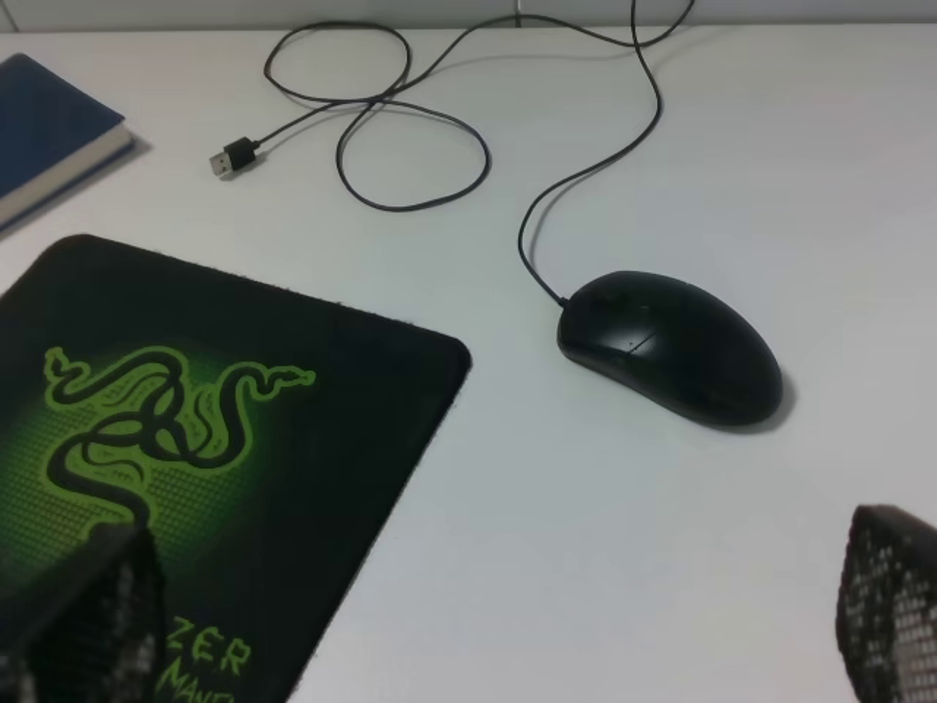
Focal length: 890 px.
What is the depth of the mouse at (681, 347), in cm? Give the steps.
Real size ~ 11.0 cm
Edge pixels: (576, 293), (780, 398)
Apparent size = sqrt((780 - 576)**2 + (398 - 293)**2) = 229 px
Distance from the camera = focal length * real size / apparent size = 890 * 11.0 / 229 = 42.8 cm
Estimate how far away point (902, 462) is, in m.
0.41
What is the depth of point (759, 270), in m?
0.48
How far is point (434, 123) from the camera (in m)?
0.59
